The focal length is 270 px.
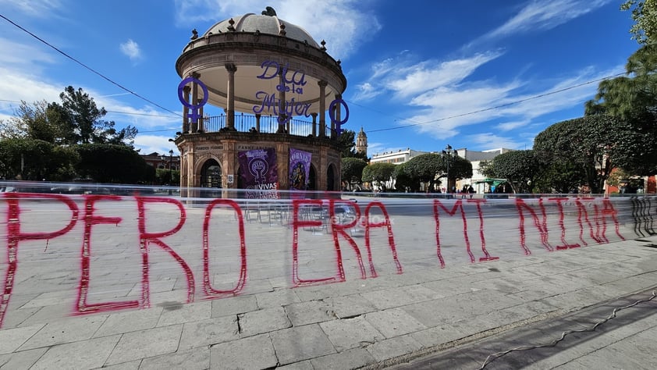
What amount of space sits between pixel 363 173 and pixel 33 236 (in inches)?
1820

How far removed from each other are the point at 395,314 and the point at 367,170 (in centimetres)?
4456

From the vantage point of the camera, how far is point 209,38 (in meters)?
14.8

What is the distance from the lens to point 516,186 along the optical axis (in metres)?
21.5

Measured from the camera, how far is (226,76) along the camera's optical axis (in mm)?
16953

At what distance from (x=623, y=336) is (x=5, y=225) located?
678 centimetres

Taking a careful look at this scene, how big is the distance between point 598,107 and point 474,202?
16.4 metres

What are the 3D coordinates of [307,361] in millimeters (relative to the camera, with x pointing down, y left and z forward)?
(1613, 190, 2480)

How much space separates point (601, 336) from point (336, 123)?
15539mm

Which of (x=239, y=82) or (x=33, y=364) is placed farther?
(x=239, y=82)

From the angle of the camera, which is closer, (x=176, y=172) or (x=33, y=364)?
(x=33, y=364)

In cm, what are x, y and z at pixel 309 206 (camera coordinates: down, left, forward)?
(39, 34, 488)

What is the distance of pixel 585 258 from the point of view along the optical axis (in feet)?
20.8

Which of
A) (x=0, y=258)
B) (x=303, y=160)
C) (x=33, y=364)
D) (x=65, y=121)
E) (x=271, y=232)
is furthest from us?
(x=65, y=121)

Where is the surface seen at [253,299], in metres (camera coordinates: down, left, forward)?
(1.60, 1.05, 3.78)

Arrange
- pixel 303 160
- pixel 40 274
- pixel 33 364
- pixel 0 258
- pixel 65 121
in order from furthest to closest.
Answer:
pixel 65 121 > pixel 303 160 > pixel 40 274 > pixel 0 258 > pixel 33 364

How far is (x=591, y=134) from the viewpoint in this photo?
13906 mm

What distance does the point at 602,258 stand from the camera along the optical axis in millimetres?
6375

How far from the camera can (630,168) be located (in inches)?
552

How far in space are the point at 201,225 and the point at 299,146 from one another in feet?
37.3

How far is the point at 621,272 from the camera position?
5.44m

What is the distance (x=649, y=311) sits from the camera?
3.66 meters

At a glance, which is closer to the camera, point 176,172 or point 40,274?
point 40,274
